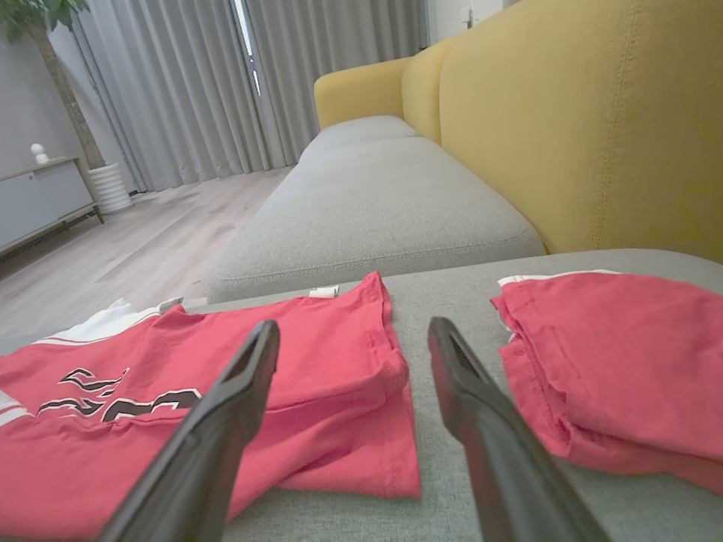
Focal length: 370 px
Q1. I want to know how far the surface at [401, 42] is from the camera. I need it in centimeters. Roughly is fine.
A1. 321 centimeters

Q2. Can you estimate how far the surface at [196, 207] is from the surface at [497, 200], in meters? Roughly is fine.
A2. 2.46 meters

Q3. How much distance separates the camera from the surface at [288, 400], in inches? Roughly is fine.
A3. 8 inches

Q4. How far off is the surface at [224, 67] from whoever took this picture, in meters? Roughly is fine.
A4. 3.27 meters

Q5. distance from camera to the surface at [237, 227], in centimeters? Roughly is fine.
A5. 202 centimeters

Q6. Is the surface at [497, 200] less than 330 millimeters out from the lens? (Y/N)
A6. N

